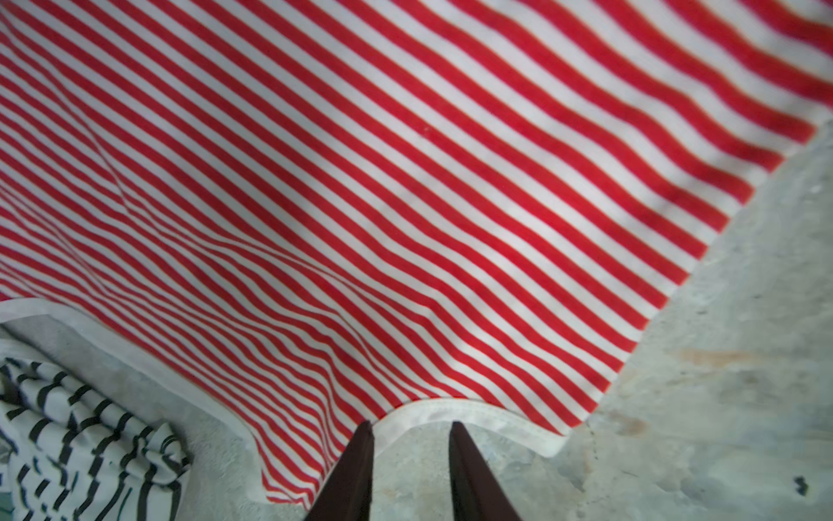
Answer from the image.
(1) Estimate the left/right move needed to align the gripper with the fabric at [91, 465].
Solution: 22.5 cm to the left.
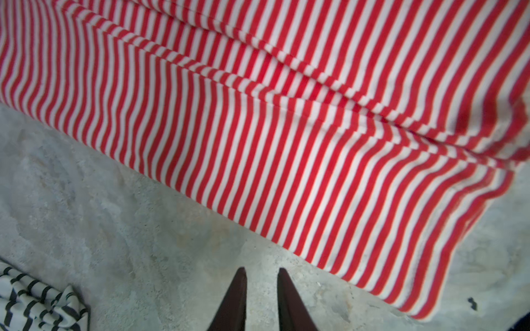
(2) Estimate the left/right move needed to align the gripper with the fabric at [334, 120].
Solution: 4.7 cm to the right.
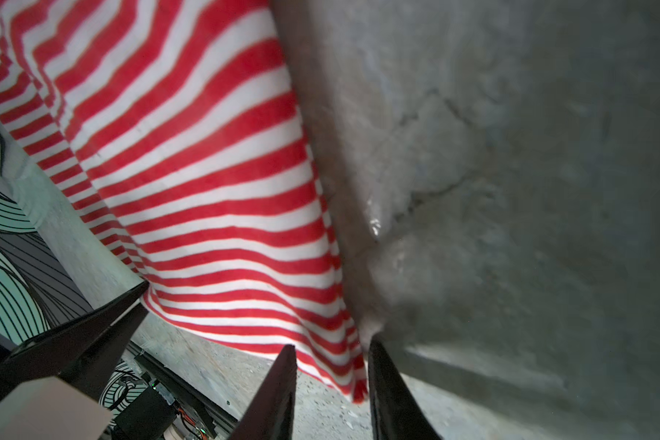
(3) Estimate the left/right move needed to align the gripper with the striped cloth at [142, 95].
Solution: 5.7 cm to the left.
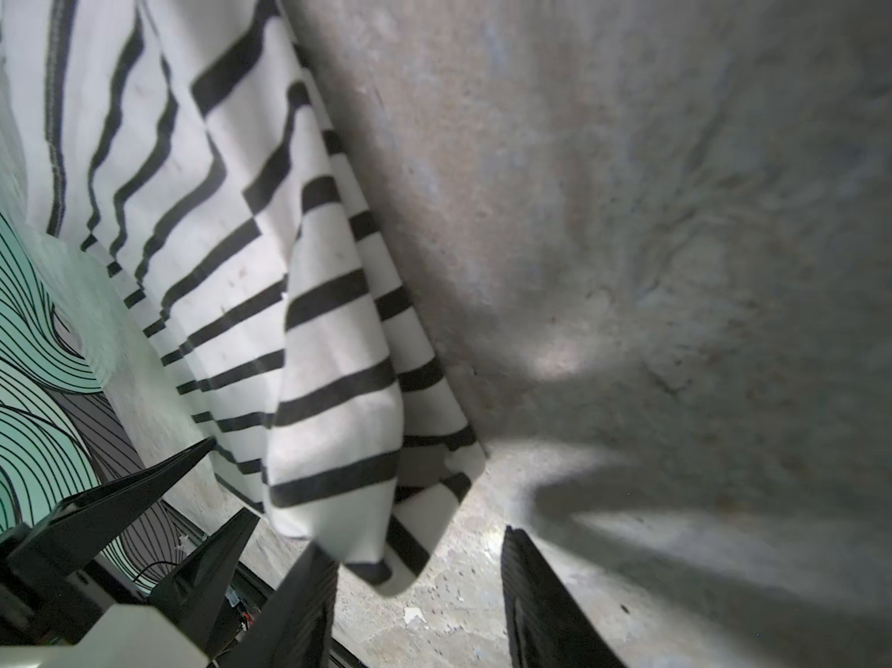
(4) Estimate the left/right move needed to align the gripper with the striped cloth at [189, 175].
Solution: 6.0 cm to the left.
